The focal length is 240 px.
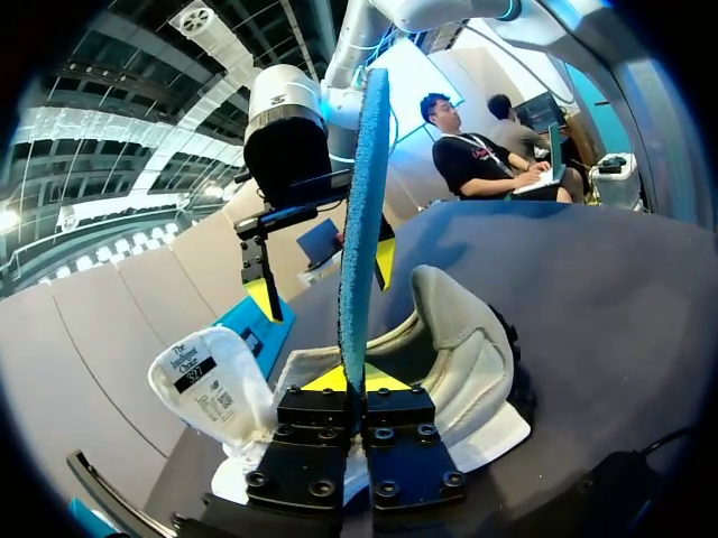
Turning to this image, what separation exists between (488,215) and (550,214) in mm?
176

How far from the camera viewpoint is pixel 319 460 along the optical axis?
53 millimetres

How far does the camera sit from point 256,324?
49.9cm

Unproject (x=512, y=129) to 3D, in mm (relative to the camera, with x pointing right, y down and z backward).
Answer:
(1231, -1150, -1316)

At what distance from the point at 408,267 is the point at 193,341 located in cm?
43.8

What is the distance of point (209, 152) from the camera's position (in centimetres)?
528.6

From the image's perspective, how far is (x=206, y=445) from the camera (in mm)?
287

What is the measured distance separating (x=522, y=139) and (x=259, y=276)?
205.7 cm

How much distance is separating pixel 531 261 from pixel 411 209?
1886 mm

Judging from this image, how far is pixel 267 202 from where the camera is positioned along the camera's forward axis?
212mm

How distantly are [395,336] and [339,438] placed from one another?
94mm

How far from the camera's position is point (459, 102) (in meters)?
1.185

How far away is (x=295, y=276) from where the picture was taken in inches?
100.79

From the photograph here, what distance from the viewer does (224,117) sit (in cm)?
484.8

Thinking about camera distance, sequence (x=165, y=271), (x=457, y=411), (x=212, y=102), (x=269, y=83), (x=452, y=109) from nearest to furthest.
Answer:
1. (x=457, y=411)
2. (x=269, y=83)
3. (x=452, y=109)
4. (x=165, y=271)
5. (x=212, y=102)

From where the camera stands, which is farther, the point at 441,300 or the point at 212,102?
the point at 212,102

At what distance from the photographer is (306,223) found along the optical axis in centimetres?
236.3

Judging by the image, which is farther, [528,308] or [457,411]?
[528,308]

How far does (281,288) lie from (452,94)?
2522 millimetres

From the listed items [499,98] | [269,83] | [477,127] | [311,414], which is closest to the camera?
[311,414]

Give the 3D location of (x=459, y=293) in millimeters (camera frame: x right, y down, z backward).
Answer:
(52, 9, -112)

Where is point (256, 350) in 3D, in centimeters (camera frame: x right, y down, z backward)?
(-20.7, 15.7, -44.2)
